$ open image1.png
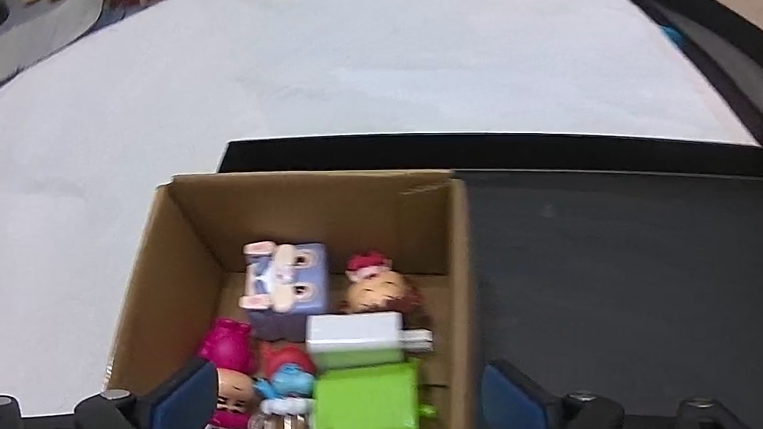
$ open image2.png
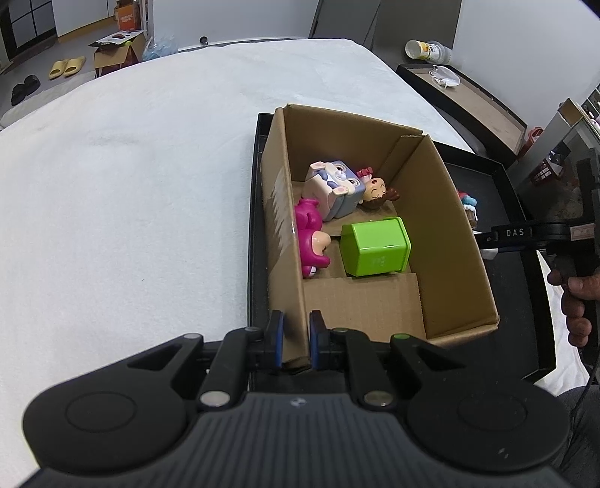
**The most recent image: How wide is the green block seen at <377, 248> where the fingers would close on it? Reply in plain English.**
Something like 2.5 in.

